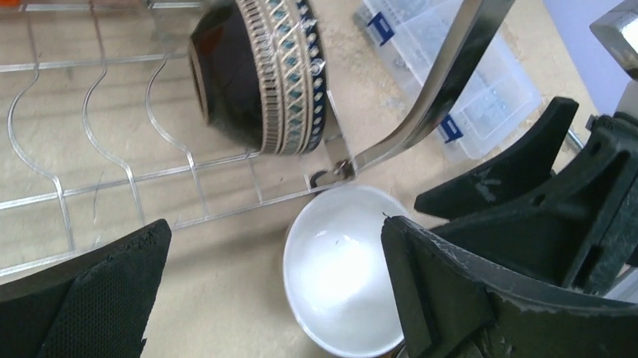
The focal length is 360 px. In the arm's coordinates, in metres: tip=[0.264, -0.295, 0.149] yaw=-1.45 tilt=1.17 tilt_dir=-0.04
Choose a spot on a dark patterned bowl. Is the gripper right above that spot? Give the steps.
Dark patterned bowl: at (263, 63)
Spot straight below the gripper: (224, 249)
Error right in the picture ≈ -0.009 m (as if seen from straight overhead; perspective puts the point's pixel right of the landing spot)
Error up in the picture ≈ 0.080 m
Picture right, in the arm's axes = (cos(yaw), sin(yaw)) = (cos(-1.45), sin(-1.45)) = (0.121, -0.993)
Picture up, in the arm's axes = (-sin(yaw), cos(yaw)) = (0.993, 0.121)
Move = error right × picture right + error up × picture up = -0.009 × (0.121, -0.993) + 0.080 × (0.993, 0.121) = (0.078, 0.019) m
Target = tip + move = (0.264, -0.295) + (0.078, 0.019) = (0.342, -0.276) m
Length of the move = √(0.078² + 0.019²) = 0.080 m
Lined up (within 0.02 m)? 0.080 ≥ 0.02, so no
